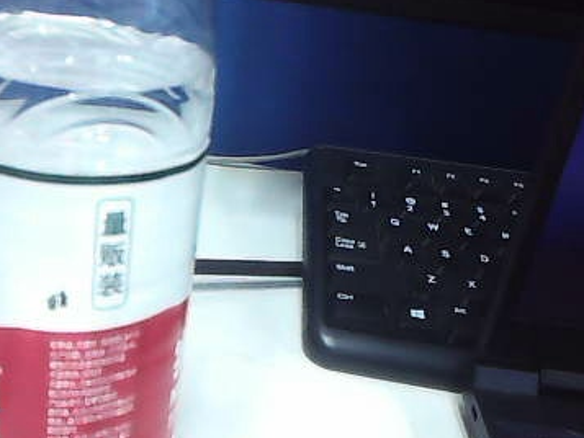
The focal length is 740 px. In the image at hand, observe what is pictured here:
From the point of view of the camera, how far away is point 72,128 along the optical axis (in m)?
0.147

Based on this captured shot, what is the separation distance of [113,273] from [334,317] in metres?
0.172

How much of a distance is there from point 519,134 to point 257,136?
0.179 meters

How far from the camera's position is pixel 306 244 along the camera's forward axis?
1.195ft

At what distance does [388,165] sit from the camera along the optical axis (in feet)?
1.354

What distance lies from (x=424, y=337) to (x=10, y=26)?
22.6cm

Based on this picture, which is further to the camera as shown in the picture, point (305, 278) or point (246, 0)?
point (246, 0)

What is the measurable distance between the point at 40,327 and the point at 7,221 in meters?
0.026

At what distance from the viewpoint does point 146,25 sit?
0.149 m

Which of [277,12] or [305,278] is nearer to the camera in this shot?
[305,278]

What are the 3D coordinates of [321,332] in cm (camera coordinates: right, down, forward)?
(1.3, 4.9, 31.8)

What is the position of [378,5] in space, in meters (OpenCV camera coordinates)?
(0.042, -0.104, 0.365)

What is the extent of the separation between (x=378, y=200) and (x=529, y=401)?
0.462 feet

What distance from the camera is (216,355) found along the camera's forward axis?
31.3cm

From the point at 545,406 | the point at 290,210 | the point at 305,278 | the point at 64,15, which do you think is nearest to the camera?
the point at 64,15

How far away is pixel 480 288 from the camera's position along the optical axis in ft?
1.135

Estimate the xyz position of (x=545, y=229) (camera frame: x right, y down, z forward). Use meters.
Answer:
(0.087, 0.004, 0.259)

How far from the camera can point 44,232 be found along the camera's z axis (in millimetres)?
154

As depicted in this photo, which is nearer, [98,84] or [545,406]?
[98,84]

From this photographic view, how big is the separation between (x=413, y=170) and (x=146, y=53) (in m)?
0.279

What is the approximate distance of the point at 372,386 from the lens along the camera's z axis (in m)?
0.311

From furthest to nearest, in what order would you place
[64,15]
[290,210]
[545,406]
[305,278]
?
[290,210] > [305,278] > [545,406] > [64,15]

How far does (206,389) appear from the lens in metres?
0.292
